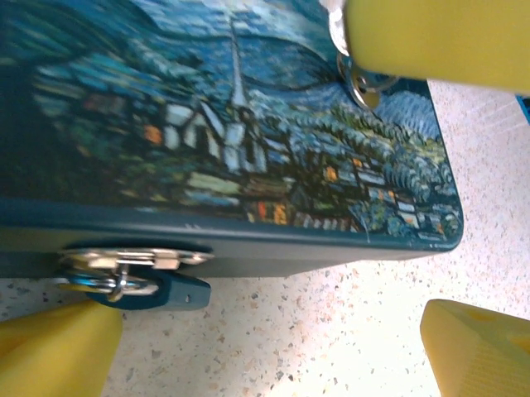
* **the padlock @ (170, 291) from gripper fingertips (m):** 0.03
